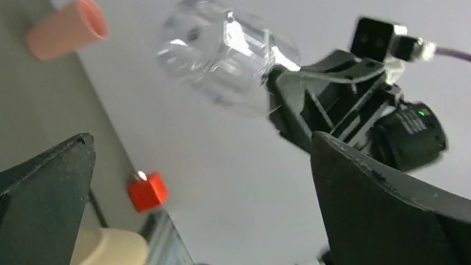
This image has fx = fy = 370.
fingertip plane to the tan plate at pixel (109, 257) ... 1.7 cm
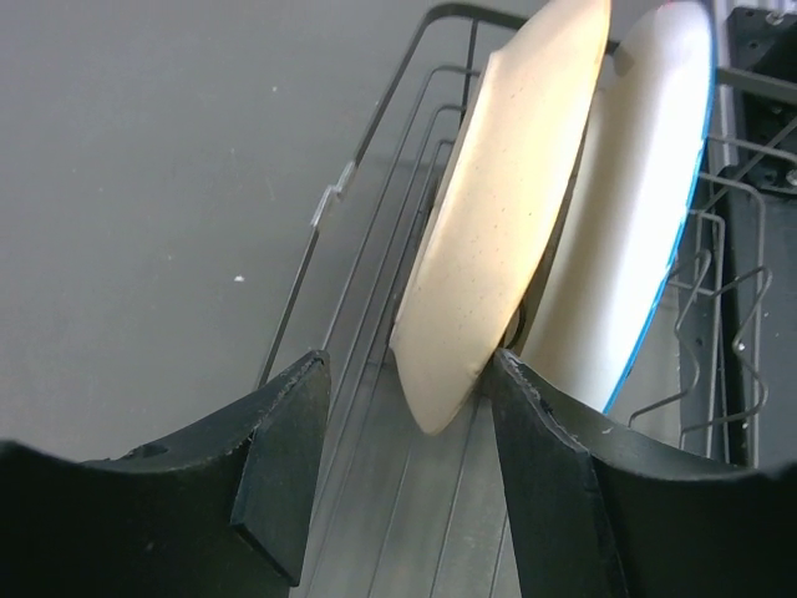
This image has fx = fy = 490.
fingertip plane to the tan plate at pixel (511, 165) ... 4.0 cm
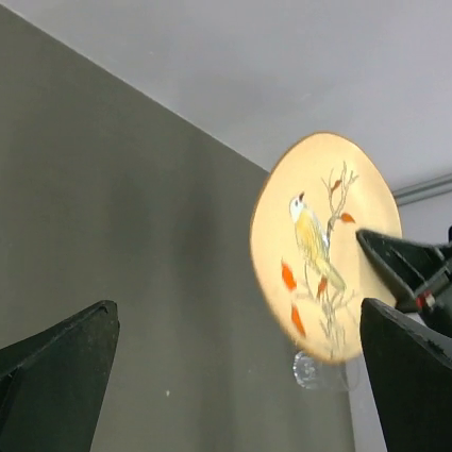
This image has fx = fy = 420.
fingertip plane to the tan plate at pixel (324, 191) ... 20.9 cm
